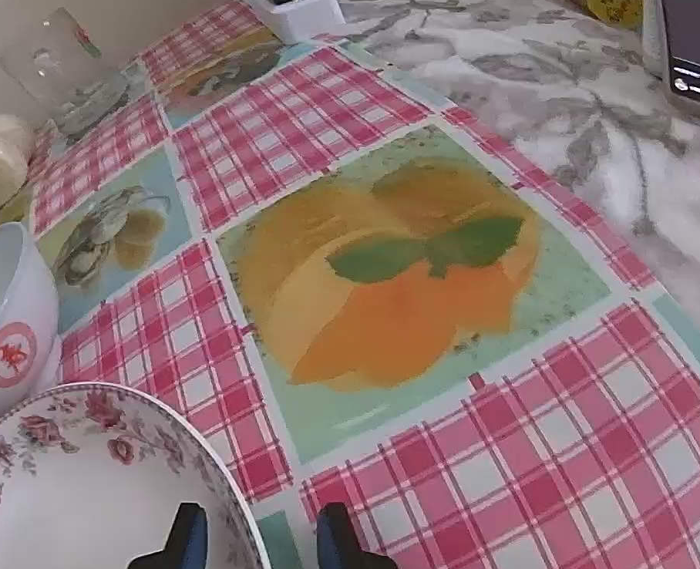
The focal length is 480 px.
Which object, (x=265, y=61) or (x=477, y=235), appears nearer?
(x=477, y=235)

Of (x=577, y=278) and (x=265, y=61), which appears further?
(x=265, y=61)

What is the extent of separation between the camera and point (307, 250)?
0.608ft

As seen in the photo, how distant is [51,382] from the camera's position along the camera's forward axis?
7.19 inches

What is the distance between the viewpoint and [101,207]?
0.887 feet

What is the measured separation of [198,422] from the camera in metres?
0.15

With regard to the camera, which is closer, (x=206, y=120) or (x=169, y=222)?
(x=169, y=222)

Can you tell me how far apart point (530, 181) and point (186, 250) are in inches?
5.98

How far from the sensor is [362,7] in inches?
13.27

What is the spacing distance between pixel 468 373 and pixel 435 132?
120 mm

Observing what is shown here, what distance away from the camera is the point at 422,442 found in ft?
0.42

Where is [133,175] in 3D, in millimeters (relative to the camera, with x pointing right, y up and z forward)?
(-134, 76, 278)

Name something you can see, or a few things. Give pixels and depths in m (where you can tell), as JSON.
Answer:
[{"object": "glass mug", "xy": [65, 73]}, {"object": "checked tablecloth", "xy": [518, 489], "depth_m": 0.111}]

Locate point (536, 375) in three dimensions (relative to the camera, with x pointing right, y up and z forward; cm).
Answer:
(5.5, -2.3, 12.9)

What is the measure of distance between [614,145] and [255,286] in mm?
164

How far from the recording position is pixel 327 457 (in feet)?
0.43

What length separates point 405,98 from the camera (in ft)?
0.76

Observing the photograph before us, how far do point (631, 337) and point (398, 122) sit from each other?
14.3 centimetres
